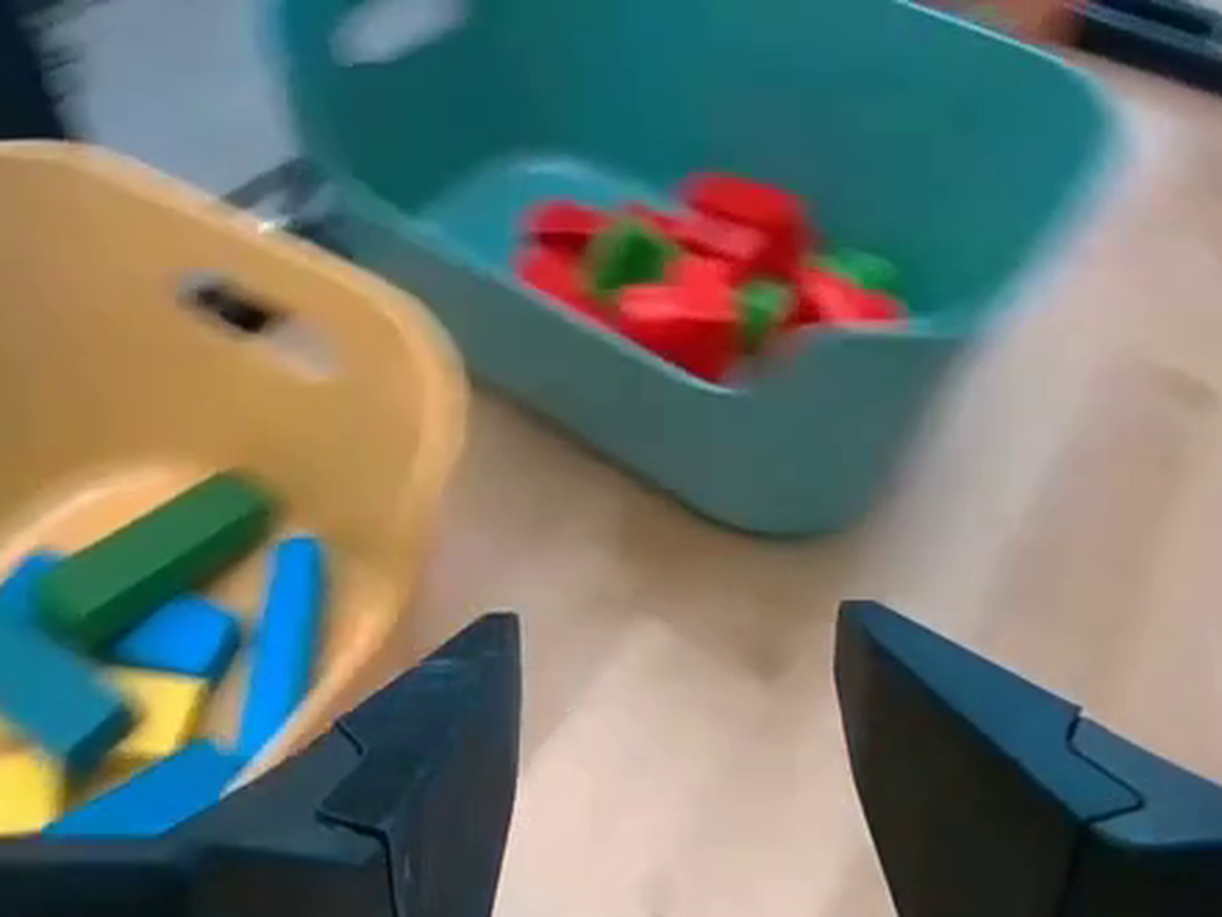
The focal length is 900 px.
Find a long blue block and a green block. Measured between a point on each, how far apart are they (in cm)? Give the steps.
Long blue block: pixel (4, 662), depth ~ 25.4 cm
Green block: pixel (159, 557), depth ~ 28.0 cm
Offset across the image ~ 4.4 cm
Depth offset = 28.0 - 25.4 = 2.6 cm
Straight-line distance = sqrt(offset across the image**2 + depth offset**2) = sqrt(4.4**2 + 2.6**2) = 5.1 cm
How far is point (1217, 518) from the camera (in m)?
0.35
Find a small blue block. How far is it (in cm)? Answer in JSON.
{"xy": [176, 787], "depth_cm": 24.0}
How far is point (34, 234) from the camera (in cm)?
25.6
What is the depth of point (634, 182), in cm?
44.9
